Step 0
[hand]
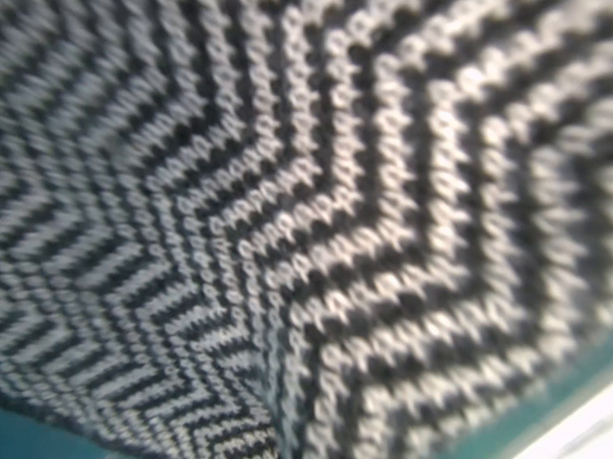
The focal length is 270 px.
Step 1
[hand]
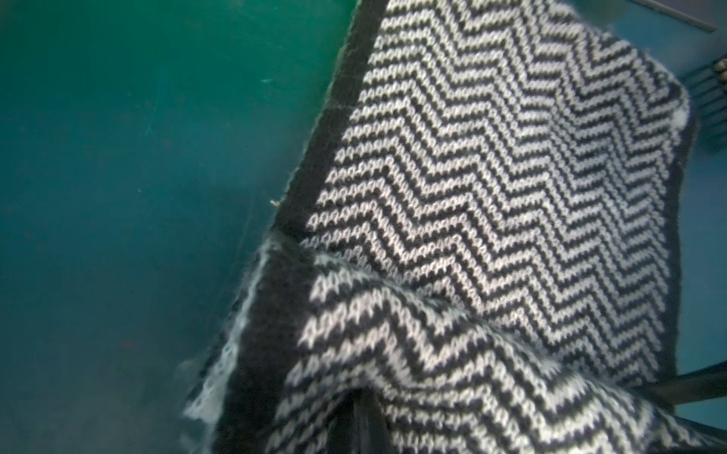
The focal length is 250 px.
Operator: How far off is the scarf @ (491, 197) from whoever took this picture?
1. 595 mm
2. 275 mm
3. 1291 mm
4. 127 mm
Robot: 4
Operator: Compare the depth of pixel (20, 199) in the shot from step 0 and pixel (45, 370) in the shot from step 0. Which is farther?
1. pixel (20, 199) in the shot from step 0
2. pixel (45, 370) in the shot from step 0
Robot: 2
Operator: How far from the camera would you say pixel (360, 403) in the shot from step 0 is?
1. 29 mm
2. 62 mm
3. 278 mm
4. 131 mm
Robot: 2
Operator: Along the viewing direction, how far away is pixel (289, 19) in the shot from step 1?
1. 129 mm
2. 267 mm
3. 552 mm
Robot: 1
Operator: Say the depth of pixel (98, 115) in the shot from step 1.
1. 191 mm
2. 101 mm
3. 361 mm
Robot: 2
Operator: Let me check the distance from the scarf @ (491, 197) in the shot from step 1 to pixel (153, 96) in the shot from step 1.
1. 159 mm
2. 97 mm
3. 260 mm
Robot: 1
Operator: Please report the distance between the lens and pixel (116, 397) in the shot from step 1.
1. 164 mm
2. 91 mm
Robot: 2
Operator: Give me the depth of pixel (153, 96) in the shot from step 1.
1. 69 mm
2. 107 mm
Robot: 2
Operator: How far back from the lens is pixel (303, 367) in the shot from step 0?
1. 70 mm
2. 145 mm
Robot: 1
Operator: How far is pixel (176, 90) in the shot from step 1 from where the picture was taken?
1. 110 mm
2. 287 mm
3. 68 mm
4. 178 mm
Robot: 1
